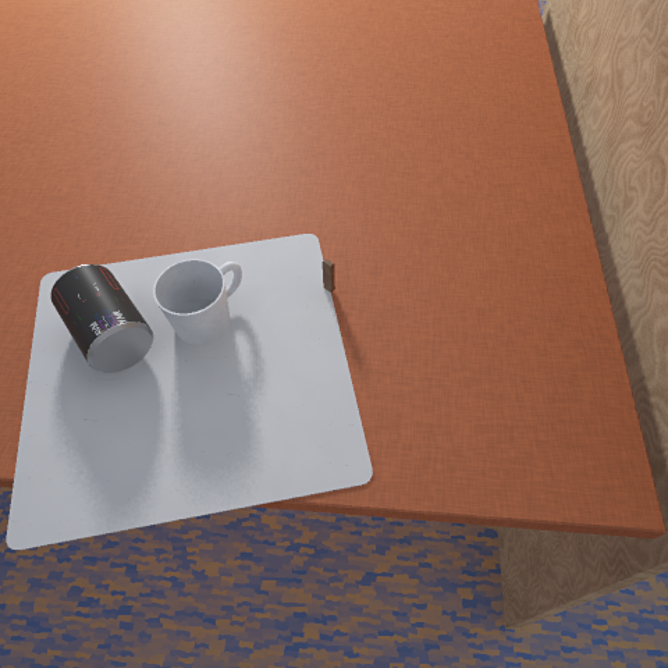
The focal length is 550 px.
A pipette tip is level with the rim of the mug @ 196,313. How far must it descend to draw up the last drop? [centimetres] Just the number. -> 6.6
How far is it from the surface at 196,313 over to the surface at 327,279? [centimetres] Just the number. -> 16.5
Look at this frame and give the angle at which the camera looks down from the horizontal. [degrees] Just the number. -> 57
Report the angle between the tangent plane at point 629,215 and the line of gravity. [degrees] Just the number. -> 0
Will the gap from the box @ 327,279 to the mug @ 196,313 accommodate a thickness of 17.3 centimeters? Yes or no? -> No
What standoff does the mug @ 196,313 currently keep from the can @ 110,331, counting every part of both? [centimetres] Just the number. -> 2.0
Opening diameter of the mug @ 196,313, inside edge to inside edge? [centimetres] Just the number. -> 7.4
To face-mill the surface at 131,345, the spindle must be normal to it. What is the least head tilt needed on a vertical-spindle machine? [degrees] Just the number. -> 90
